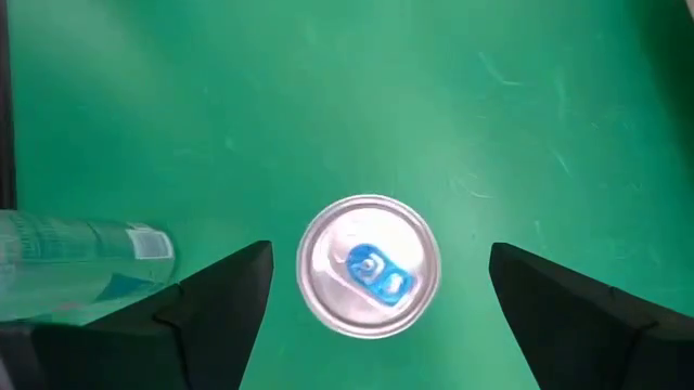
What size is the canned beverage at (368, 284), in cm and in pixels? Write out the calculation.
Real size: about 5.2 cm
Edges: (368, 195), (368, 338)
Size in pixels = 338 - 195 = 143 px
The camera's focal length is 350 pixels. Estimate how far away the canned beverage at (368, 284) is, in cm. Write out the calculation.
Distance = focal length * real size / size in pixels = 350 * 5.2 / 143 = 12.7 cm
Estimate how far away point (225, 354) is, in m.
0.076
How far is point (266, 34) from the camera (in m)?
0.298
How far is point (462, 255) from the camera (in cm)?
26.2
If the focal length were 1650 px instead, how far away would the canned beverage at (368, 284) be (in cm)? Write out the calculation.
Distance = focal length * real size / size in pixels = 1650 * 5.2 / 143 = 60.0 cm
